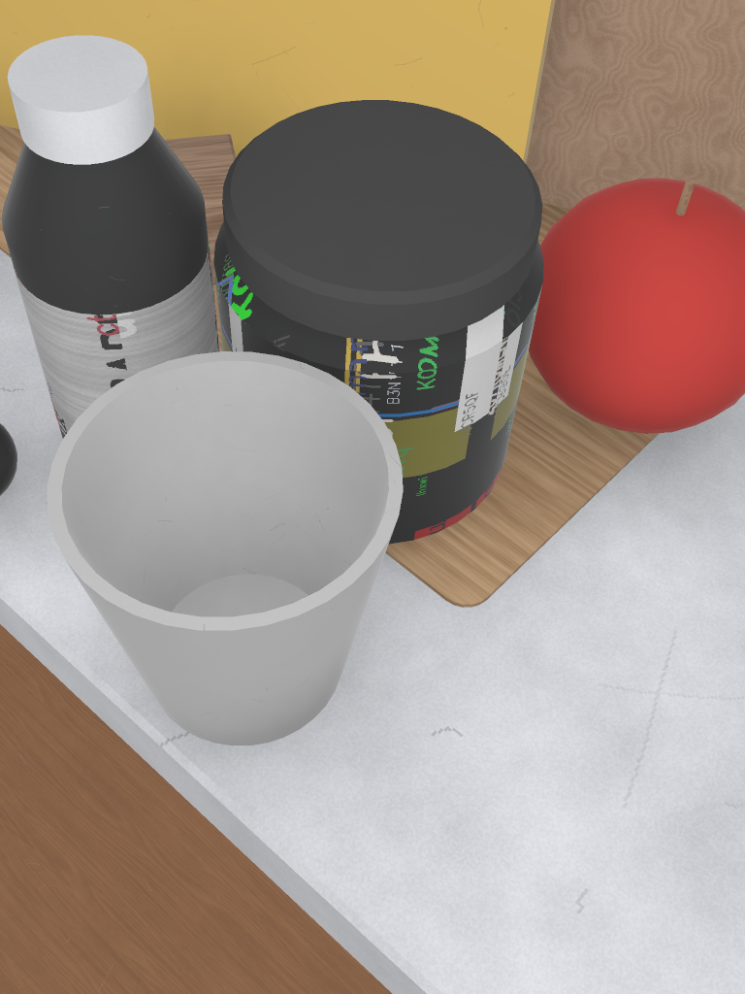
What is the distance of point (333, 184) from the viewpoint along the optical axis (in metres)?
0.26

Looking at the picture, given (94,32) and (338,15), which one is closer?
(338,15)

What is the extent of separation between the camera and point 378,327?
0.799 ft

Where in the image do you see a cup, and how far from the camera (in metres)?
(229, 533), 0.290 metres

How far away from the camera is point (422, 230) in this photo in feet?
0.82

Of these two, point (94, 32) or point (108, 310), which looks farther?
point (94, 32)

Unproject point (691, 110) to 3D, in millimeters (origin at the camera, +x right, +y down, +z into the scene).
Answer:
(102, -124, 351)

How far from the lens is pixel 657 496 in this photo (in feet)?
1.08

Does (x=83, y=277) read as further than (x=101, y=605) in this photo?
Yes

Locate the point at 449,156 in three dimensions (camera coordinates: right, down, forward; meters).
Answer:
(0.019, -0.083, 0.268)

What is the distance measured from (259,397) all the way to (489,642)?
0.09 m

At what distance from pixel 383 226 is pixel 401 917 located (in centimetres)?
15.9

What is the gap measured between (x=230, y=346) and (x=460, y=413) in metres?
0.06

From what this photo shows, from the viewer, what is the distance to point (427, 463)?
280mm

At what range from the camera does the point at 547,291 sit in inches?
12.14

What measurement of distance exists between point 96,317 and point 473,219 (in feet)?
0.30

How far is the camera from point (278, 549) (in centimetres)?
29.3

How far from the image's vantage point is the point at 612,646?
29.7 cm
